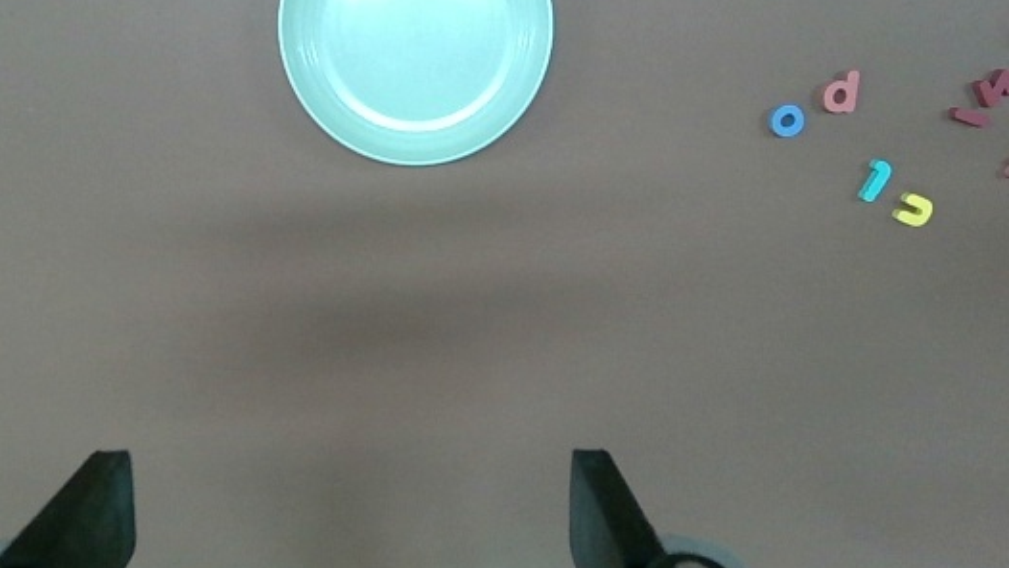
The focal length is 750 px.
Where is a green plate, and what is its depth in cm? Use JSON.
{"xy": [415, 27], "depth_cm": 55.4}
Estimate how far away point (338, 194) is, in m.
0.586
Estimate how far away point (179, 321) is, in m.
0.608
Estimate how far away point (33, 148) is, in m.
0.579
